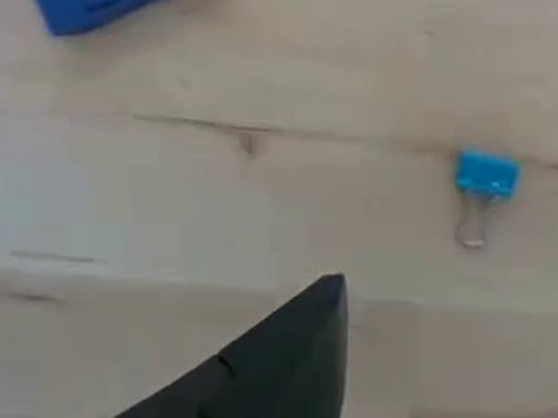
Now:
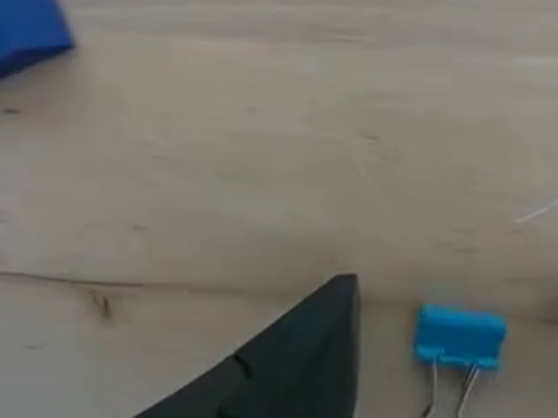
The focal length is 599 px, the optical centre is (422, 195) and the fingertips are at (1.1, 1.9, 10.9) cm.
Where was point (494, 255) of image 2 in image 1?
[515, 118]
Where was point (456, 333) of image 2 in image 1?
[484, 169]
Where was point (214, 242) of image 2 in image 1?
[324, 104]
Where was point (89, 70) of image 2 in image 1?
out of view
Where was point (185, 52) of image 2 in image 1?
out of view
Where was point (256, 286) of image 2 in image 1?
[352, 135]
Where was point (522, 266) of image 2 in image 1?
[535, 127]
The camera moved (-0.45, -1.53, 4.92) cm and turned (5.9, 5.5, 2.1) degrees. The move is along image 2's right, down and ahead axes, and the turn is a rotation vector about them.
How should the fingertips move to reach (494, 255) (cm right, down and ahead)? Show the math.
Same point in image 1: (515, 118)
Lens distortion: small
With the camera's turn undone = (515, 118) rotated by (-5.9, -5.5, -2.1) degrees = (455, 178)
Shift in y = 178 − 255 = -77 px
Pixels from centre = 178 − 195 = -17 px
Depth = (focal length × move down − pixels from centre × move ahead) / shift = (599 × (-1.53) − (-17) × 4.92) / (-77) = (-916.47 − (-83.64)) / (-77) = -832.83 / (-77) = 10.8 cm
Right of the camera = (x − centre x) × depth / focal length = (494 − 422) × 10.8 / 599 = 1.3 cm
Down from the camera = (y − centre y) × depth / focal length = (255 − 195) × 10.8 / 599 = 1.1 cm
From the fingertips = (right, down, depth) − fingertips = (1.3, 1.1, 10.8) − (1.1, 1.9, 10.9) = (0.2, -0.8, -0.1) cm
Between the fingers? yes
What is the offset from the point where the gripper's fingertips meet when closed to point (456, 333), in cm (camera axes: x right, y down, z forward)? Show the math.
Same point in image 1: (484, 169)
Lens distortion: small
With the camera's turn undone = (484, 169) rotated by (-5.9, -5.5, -2.1) degrees = (426, 230)
Shift in y = 230 − 333 = -103 px
Pixels from centre = 230 − 195 = 35 px
Depth = (focal length × move down − pixels from centre × move ahead) / shift = (599 × (-1.53) − 35 × 4.92) / (-103) = (-916.47 − 172.2) / (-103) = -1088.67 / (-103) = 10.6 cm
Right of the camera = (x − centre x) × depth / focal length = (456 − 422) × 10.6 / 599 = 0.6 cm
Down from the camera = (y − centre y) × depth / focal length = (333 − 195) × 10.6 / 599 = 2.4 cm
From the fingertips = (right, down, depth) − fingertips = (0.6, 2.4, 10.6) − (1.1, 1.9, 10.9) = (-0.5, 0.5, -0.3) cm
Between the fingers? yes
